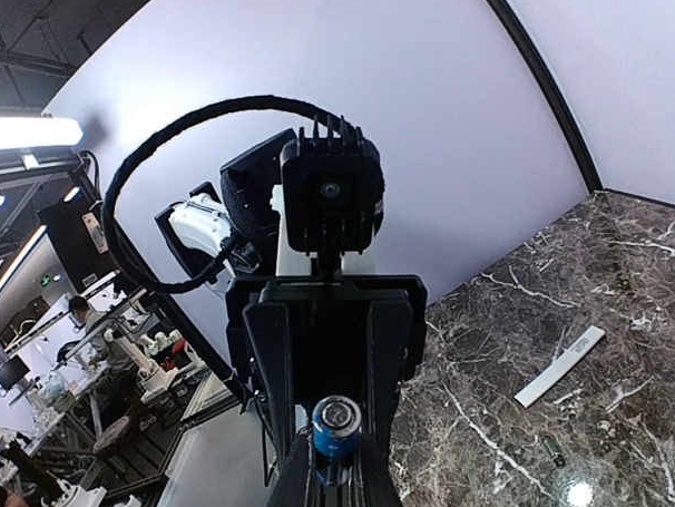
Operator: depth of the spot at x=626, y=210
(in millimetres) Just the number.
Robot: 597
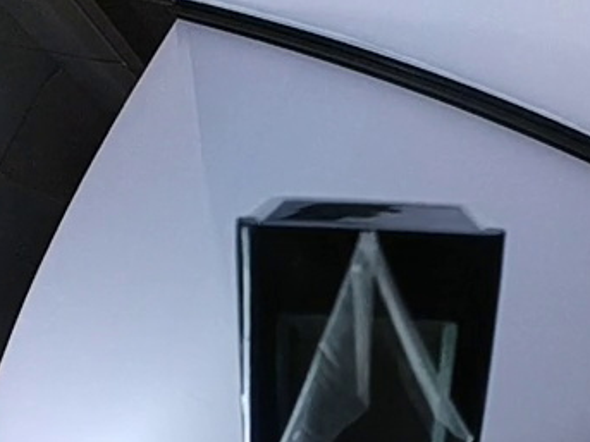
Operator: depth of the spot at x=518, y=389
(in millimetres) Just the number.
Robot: 741
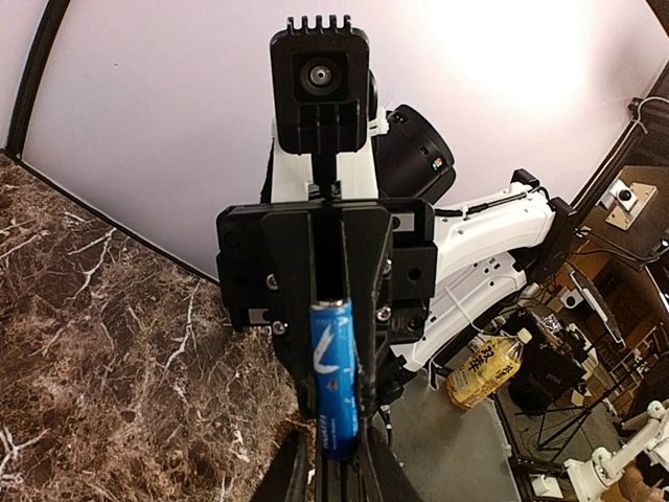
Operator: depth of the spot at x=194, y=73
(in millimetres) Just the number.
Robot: 496
